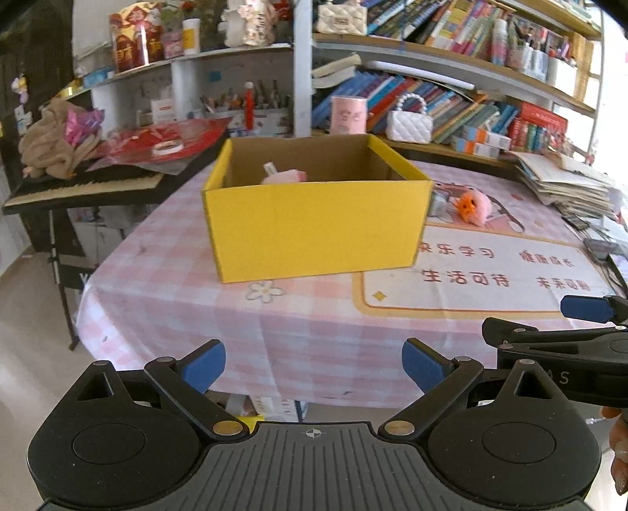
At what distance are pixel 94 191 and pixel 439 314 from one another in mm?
798

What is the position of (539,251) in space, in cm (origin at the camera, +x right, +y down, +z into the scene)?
(40.5, -3.6, 41.5)

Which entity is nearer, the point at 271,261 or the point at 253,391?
the point at 271,261

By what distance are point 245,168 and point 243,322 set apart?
27.0 centimetres

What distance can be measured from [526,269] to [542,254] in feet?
0.288

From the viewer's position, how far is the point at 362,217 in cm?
30.6

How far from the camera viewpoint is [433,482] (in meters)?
0.042

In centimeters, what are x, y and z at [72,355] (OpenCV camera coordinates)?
(-117.8, 40.8, 101.0)

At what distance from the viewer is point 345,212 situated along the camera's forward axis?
0.977ft

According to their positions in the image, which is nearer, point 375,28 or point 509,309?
point 509,309

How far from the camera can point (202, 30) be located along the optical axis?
0.625m

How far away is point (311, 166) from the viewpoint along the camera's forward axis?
472mm

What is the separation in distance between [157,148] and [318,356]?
2.093 feet

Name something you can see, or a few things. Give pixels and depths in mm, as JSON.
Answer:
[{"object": "yellow cardboard box", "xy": [314, 228], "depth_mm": 306}, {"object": "keyboard", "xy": [86, 185], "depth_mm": 600}]

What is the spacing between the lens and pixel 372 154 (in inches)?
17.66

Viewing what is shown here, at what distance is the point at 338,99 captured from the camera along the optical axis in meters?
0.578

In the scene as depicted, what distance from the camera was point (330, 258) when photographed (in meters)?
0.335

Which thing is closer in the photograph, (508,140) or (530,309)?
(530,309)
